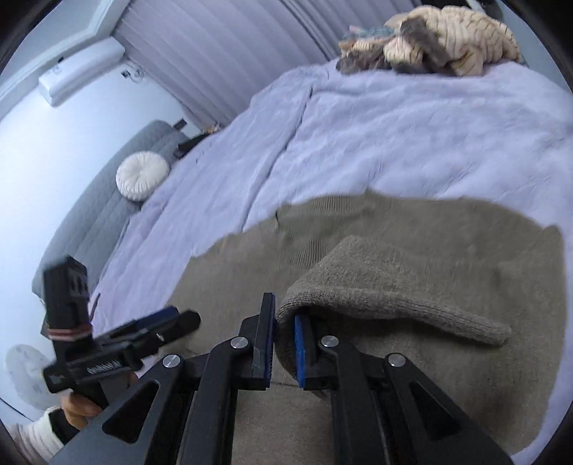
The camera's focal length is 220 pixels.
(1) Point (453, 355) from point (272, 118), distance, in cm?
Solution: approx. 73.2 centimeters
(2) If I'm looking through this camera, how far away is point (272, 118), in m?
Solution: approx. 0.630 meters
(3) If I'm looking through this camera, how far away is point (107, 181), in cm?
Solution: approx. 109.2 centimeters
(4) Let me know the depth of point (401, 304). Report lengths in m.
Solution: approx. 0.092 meters
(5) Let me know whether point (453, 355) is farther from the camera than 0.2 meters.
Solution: no
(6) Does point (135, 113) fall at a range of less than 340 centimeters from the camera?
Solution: yes
